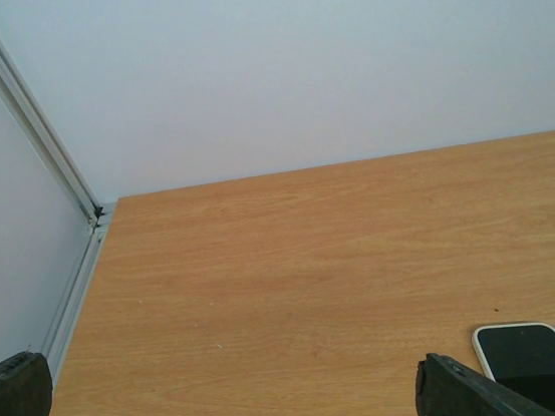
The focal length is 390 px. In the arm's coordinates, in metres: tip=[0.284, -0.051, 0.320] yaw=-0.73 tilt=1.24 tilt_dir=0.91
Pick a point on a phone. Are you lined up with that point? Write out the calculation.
Phone: pixel (516, 353)
Going straight down, the gripper lands: below the picture
Offset right in the picture ≈ 0.216 m
Offset up in the picture ≈ 0.144 m
Picture right, in the arm's axes = (cos(yaw), sin(yaw)) = (cos(-0.73), sin(-0.73)) = (0.745, -0.667)
Picture up, in the arm's axes = (-sin(yaw), cos(yaw)) = (0.667, 0.745)
Move = offset right · picture right + offset up · picture up = 0.216 · (0.745, -0.667) + 0.144 · (0.667, 0.745) = (0.257, -0.037) m
New position = tip + move = (0.284, -0.051) + (0.257, -0.037) = (0.541, -0.088) m
Distance to move = √(0.257² + (-0.037)²) = 0.260 m
Lined up (within 0.02 m)? 0.260 ≥ 0.02, so no
